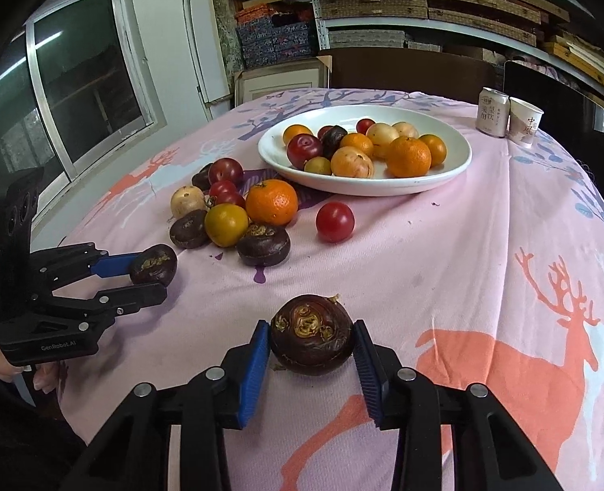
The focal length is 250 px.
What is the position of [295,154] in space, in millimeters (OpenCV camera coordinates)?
(-7, -94, 247)

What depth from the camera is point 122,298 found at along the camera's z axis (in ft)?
0.434

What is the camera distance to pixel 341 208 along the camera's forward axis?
18.4 cm

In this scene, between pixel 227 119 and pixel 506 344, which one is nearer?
pixel 506 344

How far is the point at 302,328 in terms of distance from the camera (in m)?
0.107

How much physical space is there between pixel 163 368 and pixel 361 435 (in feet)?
0.416

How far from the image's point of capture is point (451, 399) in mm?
60

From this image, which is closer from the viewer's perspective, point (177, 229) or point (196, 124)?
point (177, 229)

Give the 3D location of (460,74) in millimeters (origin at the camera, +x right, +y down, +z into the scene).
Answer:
(704, -800, 769)

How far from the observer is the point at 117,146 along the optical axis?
0.996 m

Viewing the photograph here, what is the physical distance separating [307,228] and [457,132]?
0.789 feet

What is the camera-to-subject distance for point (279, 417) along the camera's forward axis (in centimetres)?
10.4

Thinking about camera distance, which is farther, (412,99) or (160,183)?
(412,99)

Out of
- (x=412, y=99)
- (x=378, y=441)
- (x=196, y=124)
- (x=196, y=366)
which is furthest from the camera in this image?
(x=196, y=124)

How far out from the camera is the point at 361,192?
206 mm

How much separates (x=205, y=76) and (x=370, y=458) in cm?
173.3

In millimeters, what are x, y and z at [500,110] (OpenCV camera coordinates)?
(349, -254, 293)

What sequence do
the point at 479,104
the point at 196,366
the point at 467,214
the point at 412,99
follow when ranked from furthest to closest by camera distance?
the point at 412,99, the point at 479,104, the point at 467,214, the point at 196,366

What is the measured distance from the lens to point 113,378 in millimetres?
125

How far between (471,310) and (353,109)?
350mm

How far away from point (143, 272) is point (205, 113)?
1539 millimetres

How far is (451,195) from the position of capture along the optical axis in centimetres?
21.4

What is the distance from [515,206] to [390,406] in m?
0.248
